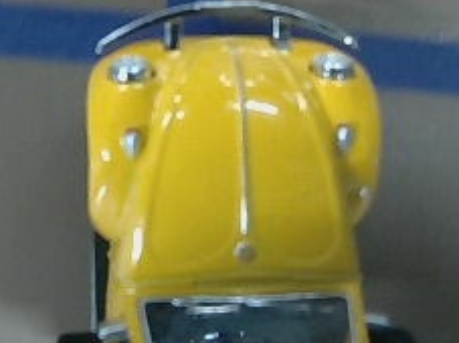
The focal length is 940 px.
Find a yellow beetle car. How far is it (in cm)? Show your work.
Pixel: (235, 144)
Edges: (108, 270), (358, 270)
Apparent span = 358 - 108 = 250 px
Physical span ≈ 3.8 cm
Depth = focal length × physical span / apparent span = 940 × 3.8 / 250 = 14.3 cm
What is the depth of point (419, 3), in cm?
17.7
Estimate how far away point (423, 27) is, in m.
0.178
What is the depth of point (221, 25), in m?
0.174
